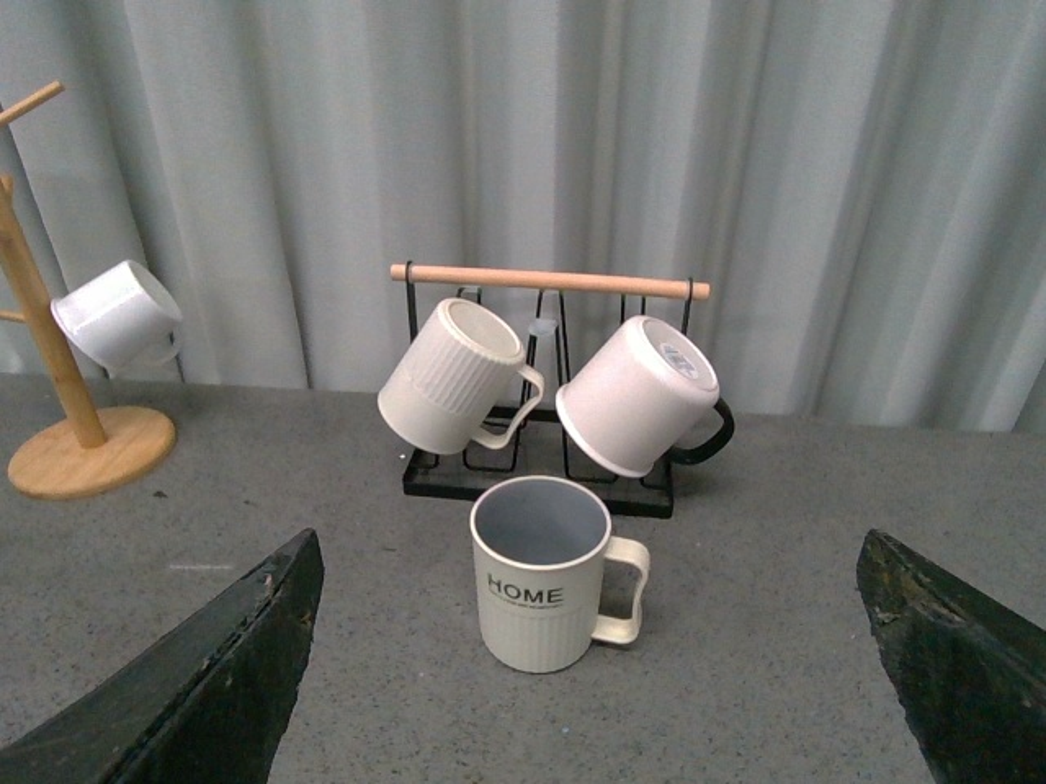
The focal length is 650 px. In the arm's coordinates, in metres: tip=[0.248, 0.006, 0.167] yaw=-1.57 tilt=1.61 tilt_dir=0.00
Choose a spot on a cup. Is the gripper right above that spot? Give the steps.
Cup: at (540, 593)
Spot straight below the gripper: below the image
Gap right in the image: about -0.002 m
Gap up in the image: about 0.193 m
Image right, in the arm's axes = (cos(yaw), sin(yaw)) = (cos(-1.57), sin(-1.57)) = (0.001, -1.000)
Image up, in the arm's axes = (-sin(yaw), cos(yaw)) = (1.000, 0.001)
Move = gap right * image right + gap up * image up = -0.002 * (0.001, -1.000) + 0.193 * (1.000, 0.001) = (0.193, 0.002) m
Target = tip + move = (0.248, 0.006) + (0.193, 0.002) = (0.441, 0.008) m
Distance to move = sqrt(0.193^2 + 0.002^2) = 0.193 m
Lined up (within 0.02 m)? 0.193 >= 0.02, so no
